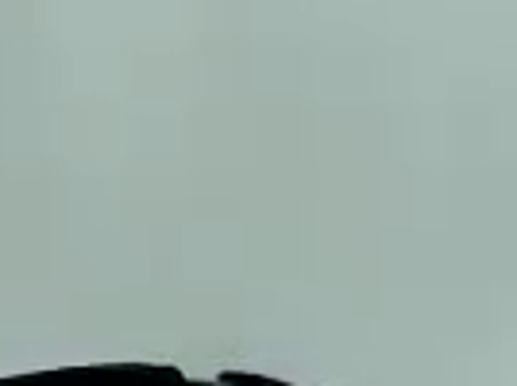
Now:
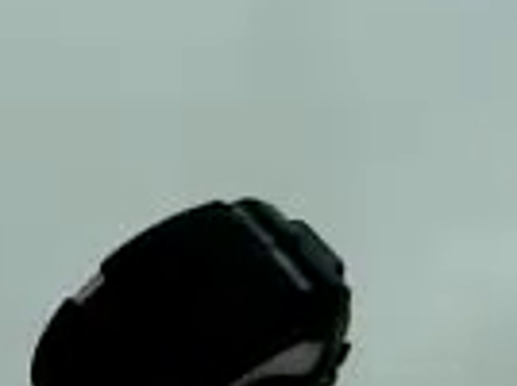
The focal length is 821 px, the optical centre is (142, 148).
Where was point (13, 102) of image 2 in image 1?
[92, 73]
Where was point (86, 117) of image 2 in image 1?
[189, 116]
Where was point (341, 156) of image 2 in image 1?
out of view
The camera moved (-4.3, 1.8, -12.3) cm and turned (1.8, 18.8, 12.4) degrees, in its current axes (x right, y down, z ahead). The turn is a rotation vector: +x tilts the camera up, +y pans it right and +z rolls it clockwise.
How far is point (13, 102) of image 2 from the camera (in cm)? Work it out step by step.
Match in image 1: (92, 73)
Lens distortion: small
Corrected for the turn = (92, 73) rotated by (-1.8, -18.8, -12.4) degrees = (-206, 138)
Shift in x = -206 - 13 = -219 px
Pixels from centre = -206 - 142 = -348 px
Depth = (focal length · move right - pixels from centre · move ahead) / shift = (821 · (-4.3) - (-348) · (-12.3)) / (-219) = (-3530.3 - 4280.4) / (-219) = -7810.7 / (-219) = 35.7 cm
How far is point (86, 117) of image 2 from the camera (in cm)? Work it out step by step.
Match in image 1: (189, 116)
Lens distortion: small
Corrected for the turn = (189, 116) rotated by (-1.8, -18.8, -12.4) degrees = (-89, 161)
Shift in x = -89 - 86 = -175 px
Pixels from centre = -89 - 142 = -231 px
Depth = (focal length · move right - pixels from centre · move ahead) / shift = (821 · (-4.3) - (-231) · (-12.3)) / (-175) = (-3530.3 - 2841.3) / (-175) = -6371.6 / (-175) = 36.4 cm
